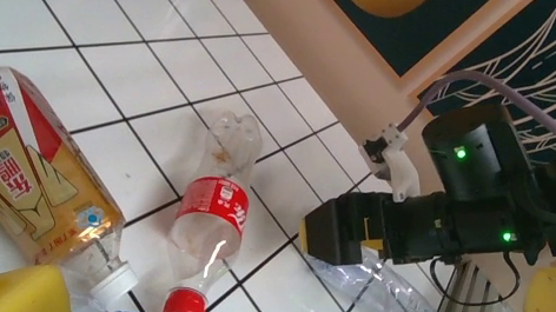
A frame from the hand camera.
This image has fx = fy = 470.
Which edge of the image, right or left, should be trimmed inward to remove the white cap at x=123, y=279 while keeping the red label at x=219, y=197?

left

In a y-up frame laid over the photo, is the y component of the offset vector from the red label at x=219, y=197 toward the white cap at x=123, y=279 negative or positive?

negative

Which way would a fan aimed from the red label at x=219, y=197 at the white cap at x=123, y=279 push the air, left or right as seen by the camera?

left

